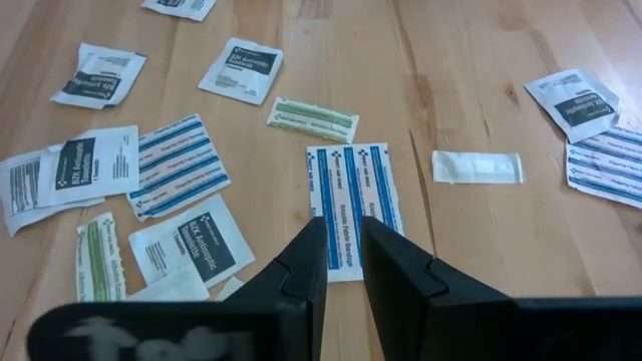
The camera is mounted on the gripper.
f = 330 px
- To set a cup down as far from the small pale strip at 477,166 as possible, which side of the image should it go on, right or left?
- Left
- If the goal is to get the small pale strip at 477,166 farther from the photo's vertical midline, should I tap its left or right side?
- Left
